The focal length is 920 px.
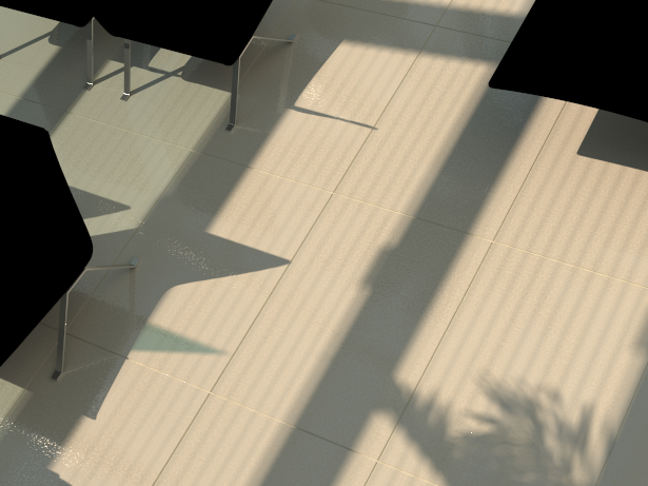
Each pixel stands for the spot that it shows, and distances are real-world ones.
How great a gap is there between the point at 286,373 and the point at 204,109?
1.67 meters

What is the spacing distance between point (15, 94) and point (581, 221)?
10.4ft

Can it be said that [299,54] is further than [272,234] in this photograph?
Yes

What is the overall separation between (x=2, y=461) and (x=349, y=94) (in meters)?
2.40

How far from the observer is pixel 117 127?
502 cm

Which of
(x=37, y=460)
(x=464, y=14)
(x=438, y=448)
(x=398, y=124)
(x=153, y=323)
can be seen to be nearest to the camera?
(x=438, y=448)

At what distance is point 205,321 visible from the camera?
4.16m

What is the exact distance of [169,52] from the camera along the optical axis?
5.27m

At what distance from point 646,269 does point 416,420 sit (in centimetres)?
116

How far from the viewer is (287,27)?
17.0ft

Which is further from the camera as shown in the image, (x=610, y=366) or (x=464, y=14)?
(x=464, y=14)

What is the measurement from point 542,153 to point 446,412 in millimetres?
1372

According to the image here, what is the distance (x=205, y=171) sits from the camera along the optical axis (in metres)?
4.69

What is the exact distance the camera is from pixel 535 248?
399 cm

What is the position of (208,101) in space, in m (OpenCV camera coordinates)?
(-0.59, -0.71, 4.98)

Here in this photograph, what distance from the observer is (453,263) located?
159 inches

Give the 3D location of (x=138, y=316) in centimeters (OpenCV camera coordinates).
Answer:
(-84, 34, 426)

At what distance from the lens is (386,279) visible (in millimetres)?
4069

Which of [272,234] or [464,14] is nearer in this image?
[272,234]

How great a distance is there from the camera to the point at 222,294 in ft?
13.9

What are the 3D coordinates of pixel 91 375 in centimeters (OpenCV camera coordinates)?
(-103, 59, 413)

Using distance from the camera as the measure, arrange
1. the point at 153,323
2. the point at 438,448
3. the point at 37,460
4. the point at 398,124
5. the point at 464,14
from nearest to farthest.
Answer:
1. the point at 438,448
2. the point at 37,460
3. the point at 153,323
4. the point at 398,124
5. the point at 464,14

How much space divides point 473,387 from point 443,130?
1.39 metres
